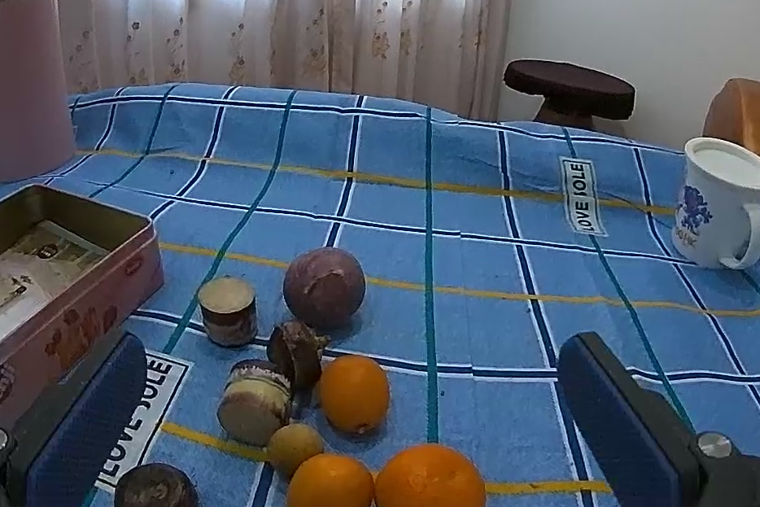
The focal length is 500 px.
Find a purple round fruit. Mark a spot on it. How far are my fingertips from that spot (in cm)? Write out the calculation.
Where the fingertips would meet: pixel (354, 328), depth ≈ 12.9 cm
Purple round fruit: pixel (324, 286), depth ≈ 28.4 cm
Forward = object depth − fingertip depth = 28.4 − 12.9 = 15.5 cm
Right of the fingertips ≈ -1.6 cm
Down from the fingertips ≈ 1.8 cm
Distance = √(forward² + right² + down²) = √(15.5² + (-1.6)² + 1.8²) = 15.7 cm
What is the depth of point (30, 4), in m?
0.423
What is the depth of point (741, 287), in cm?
33.9
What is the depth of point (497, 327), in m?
0.307
